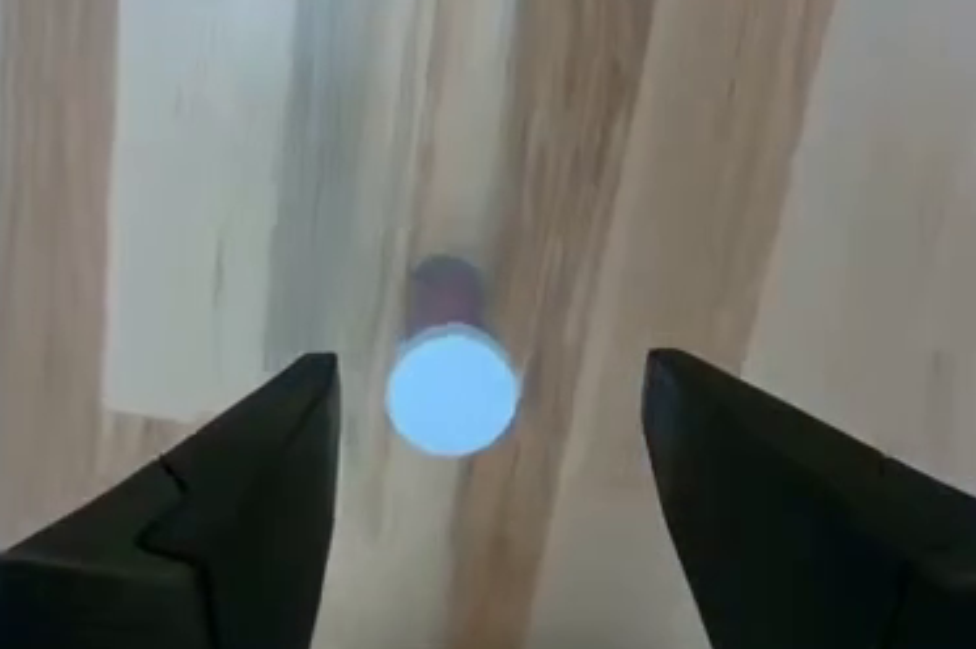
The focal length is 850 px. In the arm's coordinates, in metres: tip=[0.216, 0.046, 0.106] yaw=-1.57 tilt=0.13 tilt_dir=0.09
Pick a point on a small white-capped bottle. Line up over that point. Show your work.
Small white-capped bottle: at (453, 393)
Spot straight below the gripper: (459, 219)
Error right in the image ≈ -0.004 m
Error up in the image ≈ -0.022 m
Image right, in the arm's axes = (cos(yaw), sin(yaw)) = (cos(-1.57), sin(-1.57)) = (0.001, -1.000)
Image up, in the arm's axes = (-sin(yaw), cos(yaw)) = (1.000, 0.001)
Move = error right × image right + error up × image up = -0.004 × (0.001, -1.000) + (-0.022) × (1.000, 0.001) = (-0.022, 0.004) m
New position = tip + move = (0.216, 0.046) + (-0.022, 0.004) = (0.194, 0.050) m
Length of the move = √((-0.022)² + 0.004²) = 0.022 m
Already lined up (within 0.02 m)? 0.022 ≥ 0.02, so no
